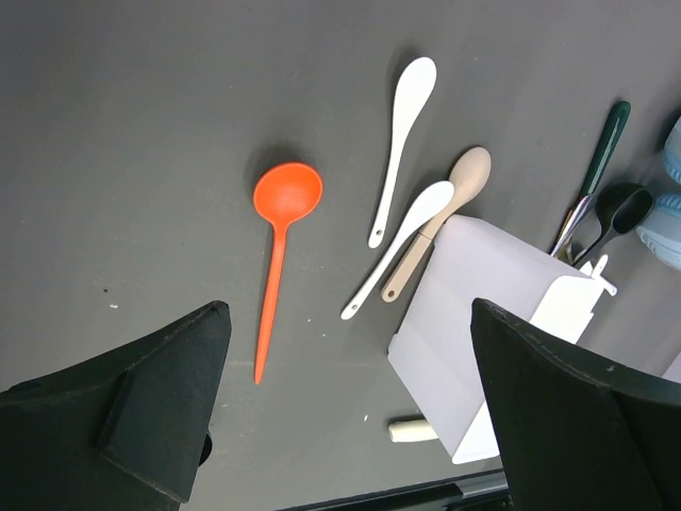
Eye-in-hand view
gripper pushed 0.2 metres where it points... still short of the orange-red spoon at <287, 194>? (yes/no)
No
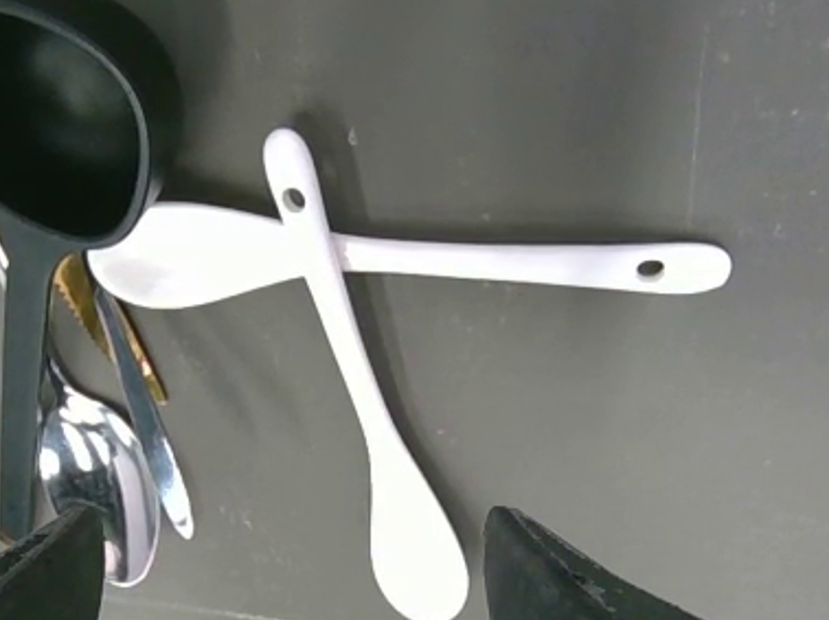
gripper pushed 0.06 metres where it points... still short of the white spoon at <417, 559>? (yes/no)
No
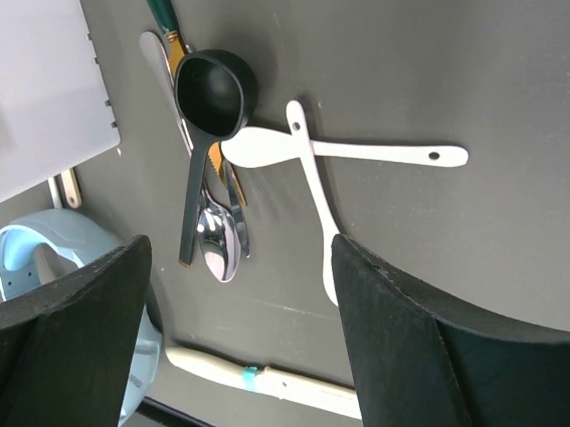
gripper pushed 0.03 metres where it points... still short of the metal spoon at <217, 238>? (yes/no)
Yes
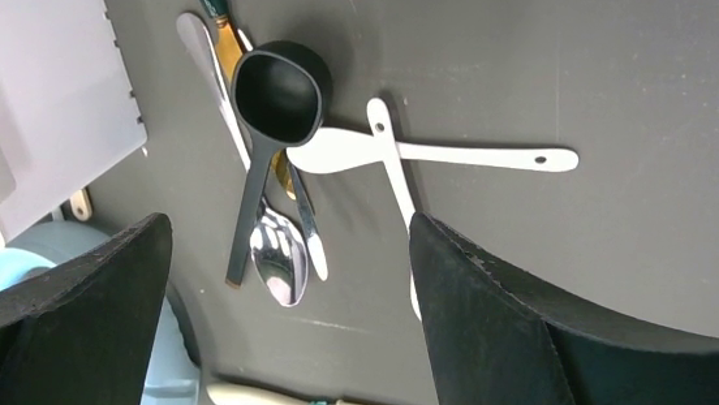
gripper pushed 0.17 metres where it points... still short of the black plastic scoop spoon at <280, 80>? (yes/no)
No
